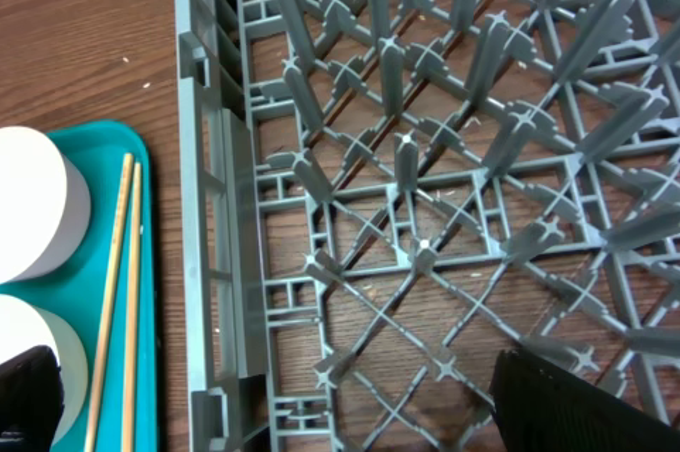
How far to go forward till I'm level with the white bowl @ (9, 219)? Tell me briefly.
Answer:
24.0 centimetres in the pointing direction.
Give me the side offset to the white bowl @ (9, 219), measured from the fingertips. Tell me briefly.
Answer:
Something like 20.8 centimetres to the left.
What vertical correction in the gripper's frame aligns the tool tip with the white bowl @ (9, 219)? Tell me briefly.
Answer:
Shift 8.5 centimetres down.
